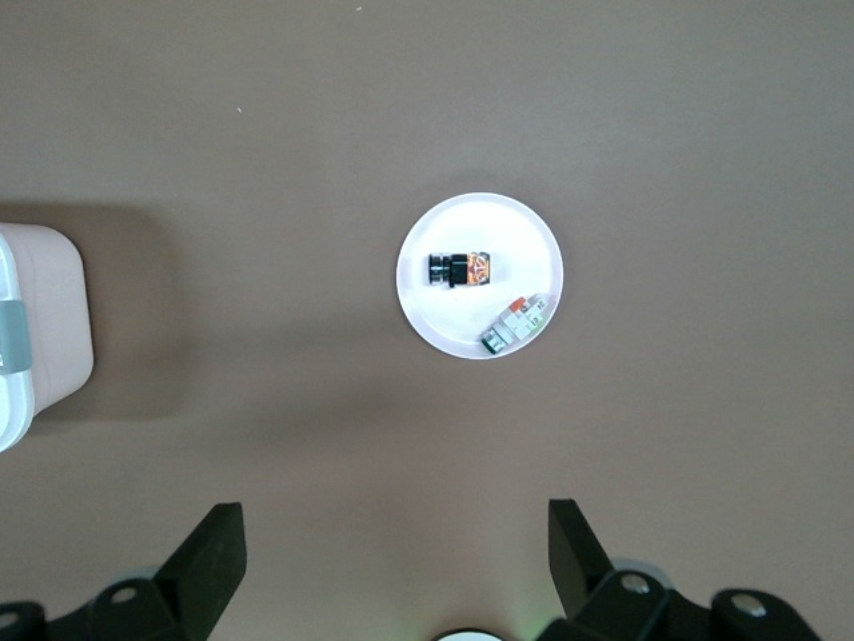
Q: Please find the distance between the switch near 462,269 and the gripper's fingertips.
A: ~16.3 inches
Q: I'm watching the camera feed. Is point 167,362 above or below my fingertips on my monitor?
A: above
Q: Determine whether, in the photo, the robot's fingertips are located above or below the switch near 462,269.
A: below
